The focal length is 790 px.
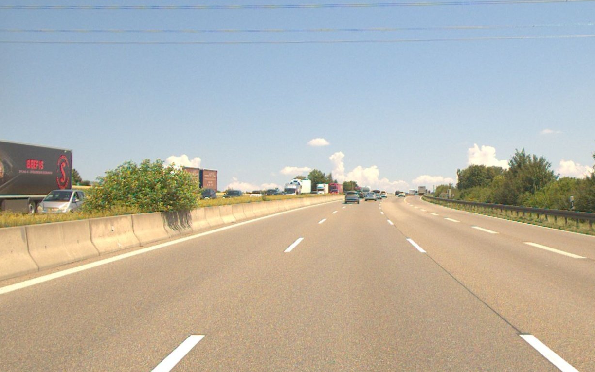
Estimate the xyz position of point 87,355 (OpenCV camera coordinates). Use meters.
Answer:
(-1.93, 1.50, 7.47)

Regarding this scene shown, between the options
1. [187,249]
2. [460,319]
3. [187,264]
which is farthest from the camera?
[187,249]

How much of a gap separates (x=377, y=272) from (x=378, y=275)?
666 mm

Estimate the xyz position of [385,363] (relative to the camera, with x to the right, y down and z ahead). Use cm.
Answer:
(80, 153, 705)

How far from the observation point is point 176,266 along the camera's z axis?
1609 cm

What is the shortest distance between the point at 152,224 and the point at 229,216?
555 inches

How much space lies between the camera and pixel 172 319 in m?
9.55

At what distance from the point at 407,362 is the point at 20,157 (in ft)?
133

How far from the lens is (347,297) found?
1144cm

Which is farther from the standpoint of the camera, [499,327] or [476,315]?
[476,315]

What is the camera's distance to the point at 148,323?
9212 mm

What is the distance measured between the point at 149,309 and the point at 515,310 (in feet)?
15.7

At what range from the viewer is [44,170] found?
156 feet

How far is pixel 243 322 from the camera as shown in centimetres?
930

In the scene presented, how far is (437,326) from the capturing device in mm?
9118

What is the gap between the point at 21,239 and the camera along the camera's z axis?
14610 millimetres

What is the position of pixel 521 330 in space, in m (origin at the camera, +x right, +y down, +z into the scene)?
(2.50, 1.55, 8.63)

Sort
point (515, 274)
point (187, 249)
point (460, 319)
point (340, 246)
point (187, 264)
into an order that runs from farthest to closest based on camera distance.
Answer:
point (340, 246) → point (187, 249) → point (187, 264) → point (515, 274) → point (460, 319)

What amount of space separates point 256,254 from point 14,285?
7149 mm

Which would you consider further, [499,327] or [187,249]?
[187,249]

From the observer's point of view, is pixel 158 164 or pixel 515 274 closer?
pixel 515 274

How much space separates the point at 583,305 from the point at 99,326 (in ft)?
21.0

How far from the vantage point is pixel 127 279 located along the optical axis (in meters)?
13.8
